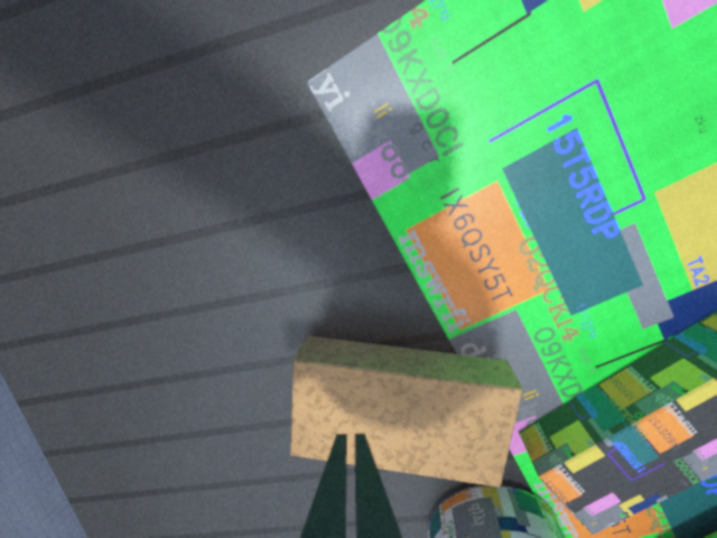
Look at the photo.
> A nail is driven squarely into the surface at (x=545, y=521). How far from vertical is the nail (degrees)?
About 89 deg.
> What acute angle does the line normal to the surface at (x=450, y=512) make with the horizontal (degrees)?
About 0 deg.
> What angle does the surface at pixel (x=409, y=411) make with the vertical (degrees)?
About 90 deg.
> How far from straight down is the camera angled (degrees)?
About 17 deg.
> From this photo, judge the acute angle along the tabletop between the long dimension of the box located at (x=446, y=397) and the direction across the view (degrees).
About 4 deg.
